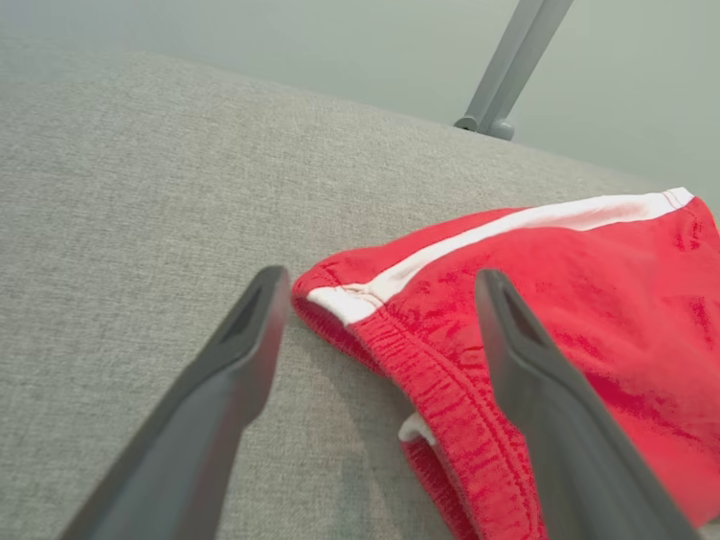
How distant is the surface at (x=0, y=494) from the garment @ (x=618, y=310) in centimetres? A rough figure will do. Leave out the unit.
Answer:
21
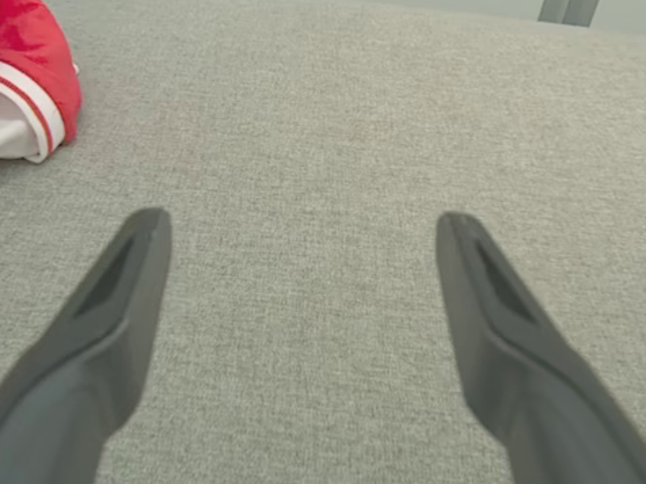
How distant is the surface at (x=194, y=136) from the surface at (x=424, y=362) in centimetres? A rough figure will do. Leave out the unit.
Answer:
15
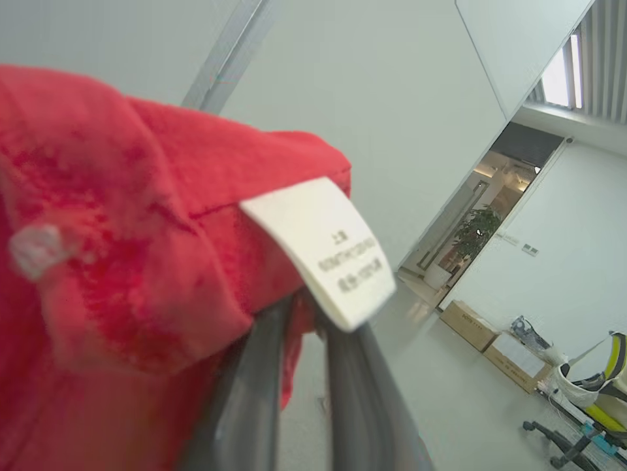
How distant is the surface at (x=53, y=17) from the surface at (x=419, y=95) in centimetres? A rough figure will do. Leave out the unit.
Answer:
82
